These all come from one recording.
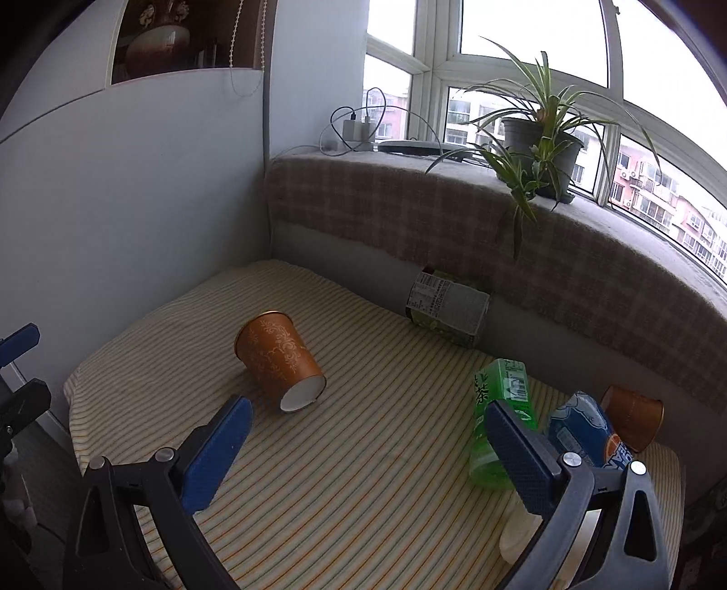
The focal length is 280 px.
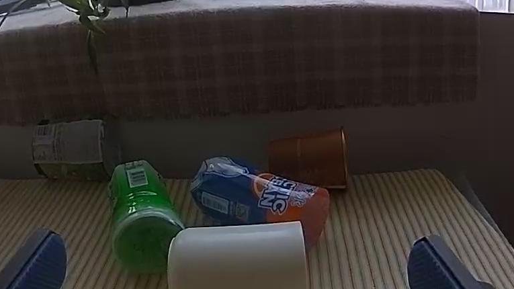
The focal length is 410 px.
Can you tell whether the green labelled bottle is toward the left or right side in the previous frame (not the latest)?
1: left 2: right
2: right
